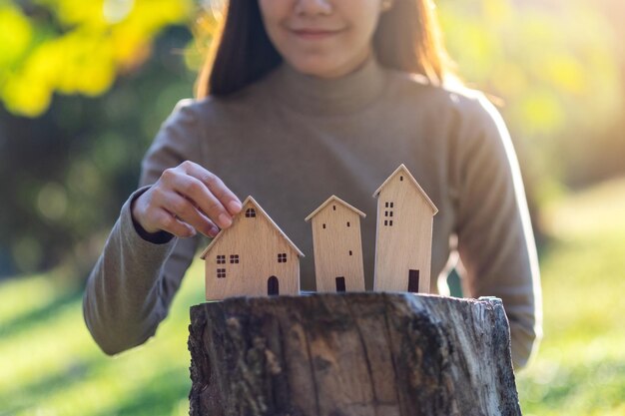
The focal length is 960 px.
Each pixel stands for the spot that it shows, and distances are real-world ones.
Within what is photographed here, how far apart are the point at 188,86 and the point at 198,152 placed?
1217 cm

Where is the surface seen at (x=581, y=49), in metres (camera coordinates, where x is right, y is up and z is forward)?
(2.73, 1.61, 9.79)

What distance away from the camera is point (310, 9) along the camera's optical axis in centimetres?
302

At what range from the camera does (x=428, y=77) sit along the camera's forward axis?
11.5ft

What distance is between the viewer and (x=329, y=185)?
3.29 m

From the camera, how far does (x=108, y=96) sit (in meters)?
15.6

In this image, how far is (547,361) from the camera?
20.4ft

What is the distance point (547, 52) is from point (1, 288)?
11358 mm

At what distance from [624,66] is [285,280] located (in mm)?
19780

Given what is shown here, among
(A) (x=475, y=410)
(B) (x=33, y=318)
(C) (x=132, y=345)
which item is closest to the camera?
(A) (x=475, y=410)

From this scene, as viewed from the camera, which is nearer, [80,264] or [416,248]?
[416,248]

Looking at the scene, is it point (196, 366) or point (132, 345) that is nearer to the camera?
point (196, 366)

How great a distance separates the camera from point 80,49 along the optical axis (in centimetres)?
737

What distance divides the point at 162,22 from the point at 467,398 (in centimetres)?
553

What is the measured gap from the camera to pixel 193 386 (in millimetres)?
2500

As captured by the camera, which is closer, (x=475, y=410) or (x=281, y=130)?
(x=475, y=410)

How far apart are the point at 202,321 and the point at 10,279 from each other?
56.4 feet

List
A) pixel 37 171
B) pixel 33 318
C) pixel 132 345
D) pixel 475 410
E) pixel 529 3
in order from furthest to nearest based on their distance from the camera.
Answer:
pixel 37 171, pixel 33 318, pixel 529 3, pixel 132 345, pixel 475 410

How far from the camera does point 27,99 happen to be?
7352mm

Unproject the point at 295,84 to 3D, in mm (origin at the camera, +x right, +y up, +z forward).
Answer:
(-62, 439, 3420)

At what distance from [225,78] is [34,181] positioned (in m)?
14.2

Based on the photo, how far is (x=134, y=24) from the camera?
23.9 feet

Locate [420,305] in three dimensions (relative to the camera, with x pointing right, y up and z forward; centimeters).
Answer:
(25, -22, 219)
